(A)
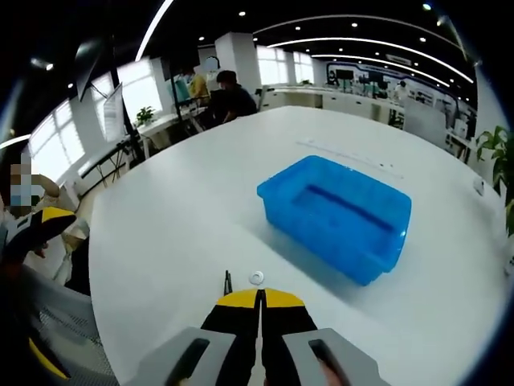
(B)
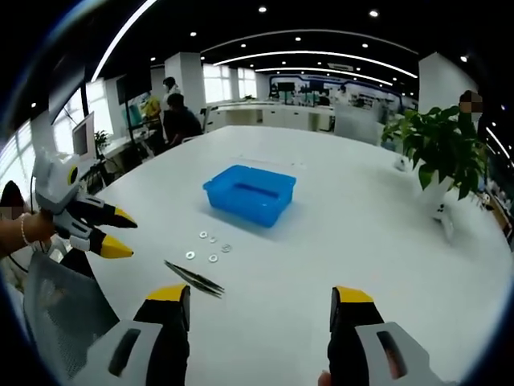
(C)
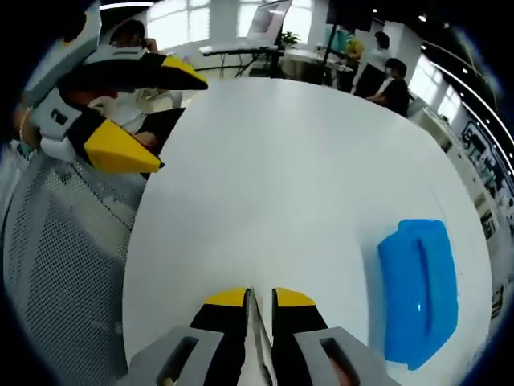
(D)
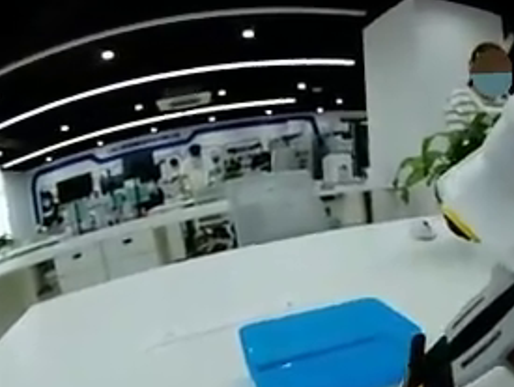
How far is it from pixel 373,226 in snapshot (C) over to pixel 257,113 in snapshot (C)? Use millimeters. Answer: approx. 284 millimeters
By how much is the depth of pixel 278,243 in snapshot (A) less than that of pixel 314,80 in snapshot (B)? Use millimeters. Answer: 3911 millimeters
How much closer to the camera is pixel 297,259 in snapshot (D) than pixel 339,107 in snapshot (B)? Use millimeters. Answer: 415 millimeters
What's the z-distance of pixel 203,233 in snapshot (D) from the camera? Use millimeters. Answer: approx. 4749 millimeters
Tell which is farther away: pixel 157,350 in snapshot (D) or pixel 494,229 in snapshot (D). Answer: pixel 157,350 in snapshot (D)
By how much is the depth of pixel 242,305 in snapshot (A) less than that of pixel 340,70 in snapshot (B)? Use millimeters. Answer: 3440 millimeters
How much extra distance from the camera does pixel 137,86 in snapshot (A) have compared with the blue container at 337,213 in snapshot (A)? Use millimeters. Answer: approx. 2149 millimeters
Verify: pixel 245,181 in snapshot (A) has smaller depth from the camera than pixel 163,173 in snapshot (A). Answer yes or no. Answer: yes
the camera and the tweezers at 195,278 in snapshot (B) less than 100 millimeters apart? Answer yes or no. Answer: no
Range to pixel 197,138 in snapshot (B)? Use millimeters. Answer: approx. 919 millimeters
